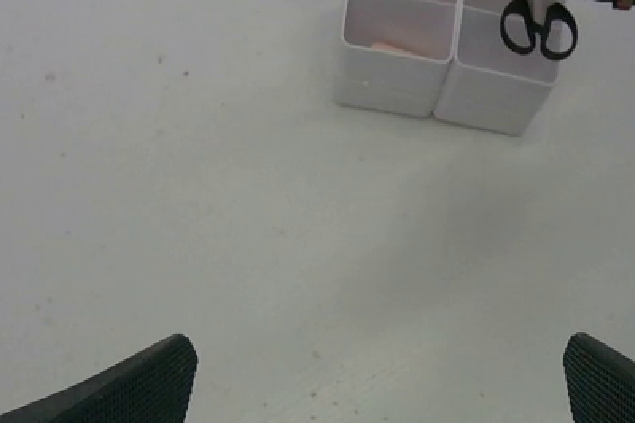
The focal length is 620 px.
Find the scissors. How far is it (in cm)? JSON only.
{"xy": [535, 2], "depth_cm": 47.8}
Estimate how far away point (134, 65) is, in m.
0.535
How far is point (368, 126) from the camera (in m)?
0.557
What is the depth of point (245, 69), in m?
0.560
